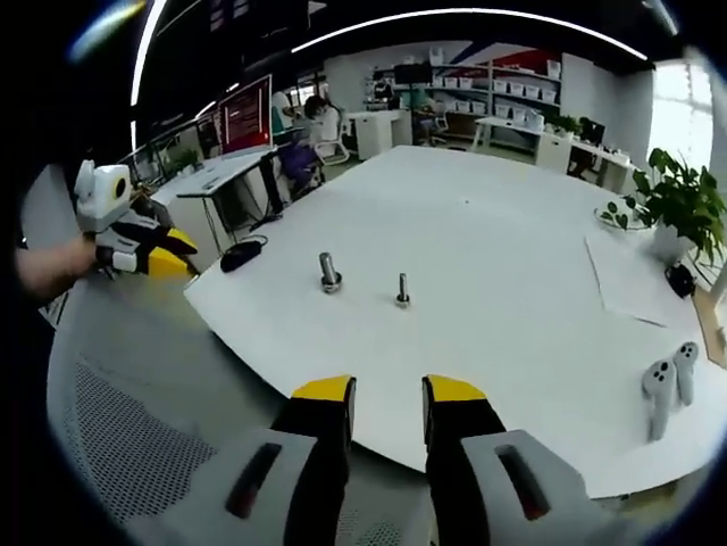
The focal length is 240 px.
What's the distance to pixel (469, 141) from the camera position?
A. 4401 mm
B. 8522 mm
C. 2273 mm
D. 16501 mm
A
What's the distance to pixel (499, 125) from the camera position?
A. 2228 mm
B. 1275 mm
A
What's the distance to pixel (356, 286) from the camera position?
A. 397 mm
B. 199 mm
A
What's the distance to pixel (291, 340) from the camera position?
A. 73 mm
B. 154 mm
C. 324 mm
C
What's the distance to pixel (468, 279) from the camera position?
A. 105 mm
B. 55 mm
C. 200 mm
D. 381 mm
D
What's the distance to pixel (471, 357) from the camera position?
A. 179 mm
B. 427 mm
C. 277 mm
D. 116 mm
C
